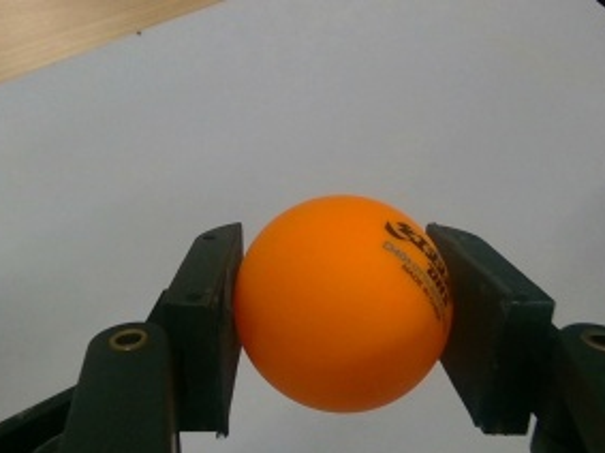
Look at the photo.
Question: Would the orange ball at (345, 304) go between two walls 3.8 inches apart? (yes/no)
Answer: Yes.

